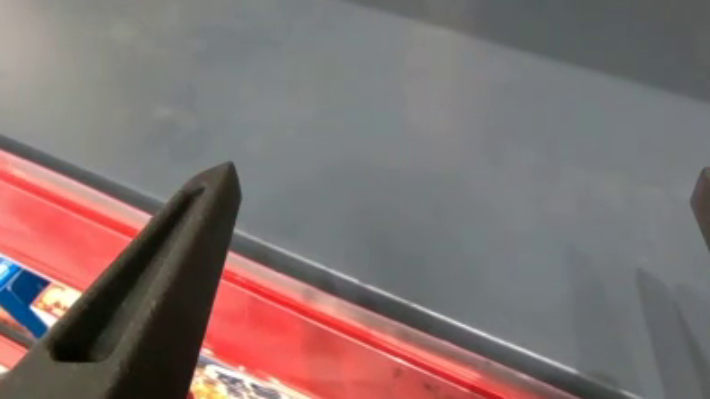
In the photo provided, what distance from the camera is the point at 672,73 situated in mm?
217

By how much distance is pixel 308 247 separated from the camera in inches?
7.27

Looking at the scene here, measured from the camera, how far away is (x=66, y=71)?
9.72 inches

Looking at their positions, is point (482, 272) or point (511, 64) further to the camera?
point (511, 64)

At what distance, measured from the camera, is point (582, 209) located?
182mm

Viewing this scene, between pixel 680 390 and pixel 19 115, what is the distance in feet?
0.785

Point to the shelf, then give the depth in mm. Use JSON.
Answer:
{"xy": [578, 113], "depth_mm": 208}

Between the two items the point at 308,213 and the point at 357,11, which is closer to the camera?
the point at 308,213

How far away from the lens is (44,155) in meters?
0.222

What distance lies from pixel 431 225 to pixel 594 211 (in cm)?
5.2

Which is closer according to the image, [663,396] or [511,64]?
[663,396]

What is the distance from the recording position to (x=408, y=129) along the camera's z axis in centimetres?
21.1

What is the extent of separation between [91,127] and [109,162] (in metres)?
0.020

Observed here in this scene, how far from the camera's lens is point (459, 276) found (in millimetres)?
172

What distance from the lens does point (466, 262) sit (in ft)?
0.573

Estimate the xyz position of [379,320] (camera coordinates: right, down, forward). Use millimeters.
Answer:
(8, 35, 173)

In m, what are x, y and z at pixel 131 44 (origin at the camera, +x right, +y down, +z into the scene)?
(-0.090, -0.063, 0.255)

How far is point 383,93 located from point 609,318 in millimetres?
116
